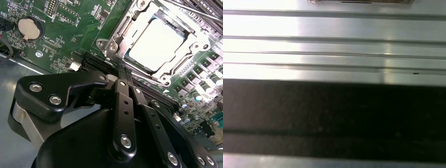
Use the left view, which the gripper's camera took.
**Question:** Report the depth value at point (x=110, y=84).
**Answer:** 11.8 centimeters.

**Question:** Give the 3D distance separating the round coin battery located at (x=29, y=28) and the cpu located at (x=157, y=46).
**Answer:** 12.4 centimeters.

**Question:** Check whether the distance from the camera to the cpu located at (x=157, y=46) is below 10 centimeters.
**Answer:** Nope.

